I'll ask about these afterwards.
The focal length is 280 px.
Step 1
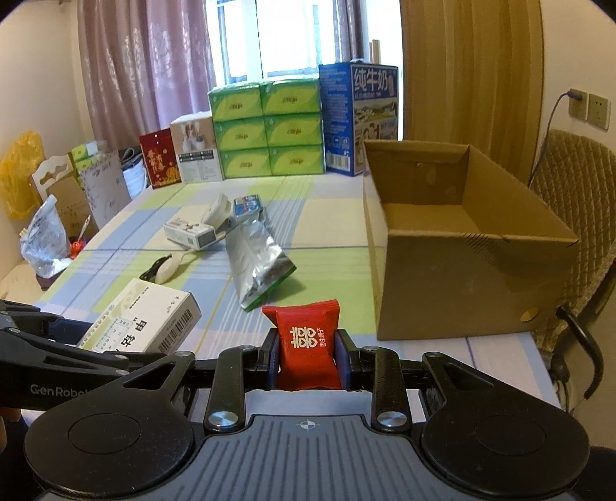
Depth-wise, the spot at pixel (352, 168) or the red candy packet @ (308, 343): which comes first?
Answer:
the red candy packet @ (308, 343)
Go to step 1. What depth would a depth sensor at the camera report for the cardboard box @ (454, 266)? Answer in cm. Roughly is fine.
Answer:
~22 cm
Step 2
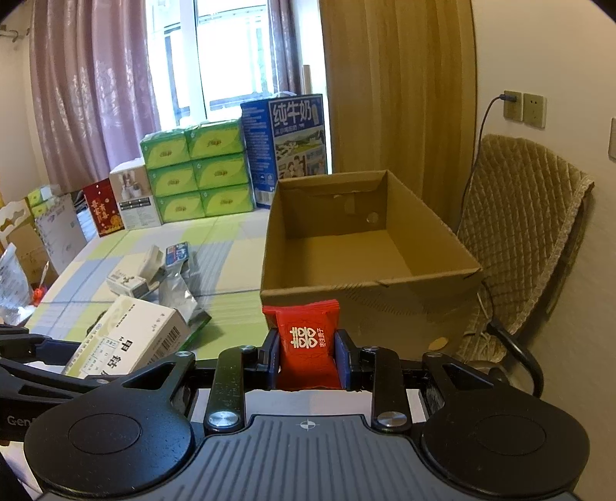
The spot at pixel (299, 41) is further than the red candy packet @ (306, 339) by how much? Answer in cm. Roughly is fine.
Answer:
~102 cm
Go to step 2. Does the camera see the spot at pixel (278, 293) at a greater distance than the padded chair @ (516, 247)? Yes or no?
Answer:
no
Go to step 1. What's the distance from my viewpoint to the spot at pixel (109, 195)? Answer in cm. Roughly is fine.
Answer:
~117 cm
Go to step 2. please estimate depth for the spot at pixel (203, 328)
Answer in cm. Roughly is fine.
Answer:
~40 cm
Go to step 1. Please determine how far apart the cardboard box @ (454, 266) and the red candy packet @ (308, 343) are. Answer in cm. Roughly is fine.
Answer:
~16 cm
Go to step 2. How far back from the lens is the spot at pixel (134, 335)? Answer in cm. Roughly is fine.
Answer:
~16 cm
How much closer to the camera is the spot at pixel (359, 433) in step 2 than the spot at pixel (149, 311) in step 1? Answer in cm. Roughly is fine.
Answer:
13 cm
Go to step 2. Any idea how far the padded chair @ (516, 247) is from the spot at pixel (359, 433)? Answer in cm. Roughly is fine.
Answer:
~76 cm
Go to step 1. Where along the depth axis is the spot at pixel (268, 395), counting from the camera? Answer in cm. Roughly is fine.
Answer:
~25 cm
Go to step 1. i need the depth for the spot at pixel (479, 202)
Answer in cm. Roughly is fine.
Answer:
~44 cm
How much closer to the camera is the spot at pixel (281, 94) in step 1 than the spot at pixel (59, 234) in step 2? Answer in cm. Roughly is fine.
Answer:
46 cm
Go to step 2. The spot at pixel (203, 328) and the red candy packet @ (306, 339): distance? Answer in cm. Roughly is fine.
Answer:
~31 cm
